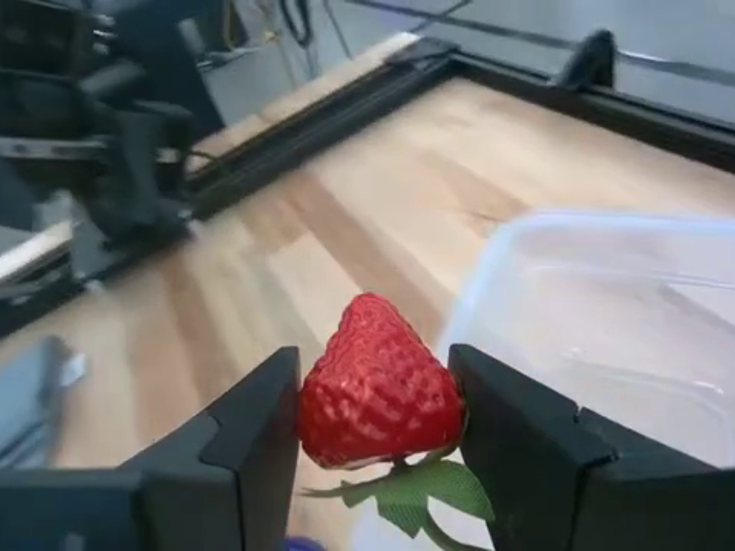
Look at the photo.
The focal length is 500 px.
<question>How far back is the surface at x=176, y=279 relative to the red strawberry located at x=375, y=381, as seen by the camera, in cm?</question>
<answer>33.1</answer>
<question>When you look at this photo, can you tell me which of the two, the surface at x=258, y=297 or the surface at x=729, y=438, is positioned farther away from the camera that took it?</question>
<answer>surface at x=258, y=297</answer>
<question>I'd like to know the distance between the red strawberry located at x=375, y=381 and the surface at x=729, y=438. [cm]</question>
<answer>20.8</answer>
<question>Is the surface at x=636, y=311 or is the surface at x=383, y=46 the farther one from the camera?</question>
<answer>surface at x=383, y=46</answer>
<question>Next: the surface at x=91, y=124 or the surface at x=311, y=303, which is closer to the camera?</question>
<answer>surface at x=91, y=124</answer>
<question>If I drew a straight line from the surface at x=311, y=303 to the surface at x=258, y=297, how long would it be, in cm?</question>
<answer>4.9</answer>
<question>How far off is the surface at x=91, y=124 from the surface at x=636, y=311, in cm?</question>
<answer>32.8</answer>
